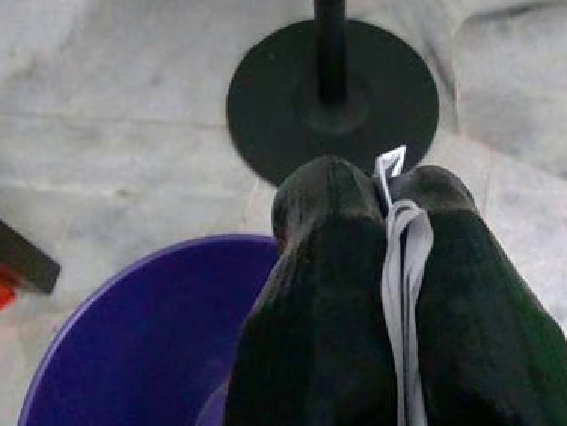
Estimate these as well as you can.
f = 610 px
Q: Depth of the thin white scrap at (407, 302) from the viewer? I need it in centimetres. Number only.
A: 6.3
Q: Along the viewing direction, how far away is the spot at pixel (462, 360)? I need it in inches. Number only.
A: 2.2
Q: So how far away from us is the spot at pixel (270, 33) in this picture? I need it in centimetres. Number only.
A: 86.7
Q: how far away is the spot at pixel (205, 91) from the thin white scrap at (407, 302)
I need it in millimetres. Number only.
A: 808
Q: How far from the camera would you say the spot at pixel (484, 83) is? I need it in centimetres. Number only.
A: 81.4
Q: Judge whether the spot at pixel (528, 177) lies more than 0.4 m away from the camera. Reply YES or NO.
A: YES
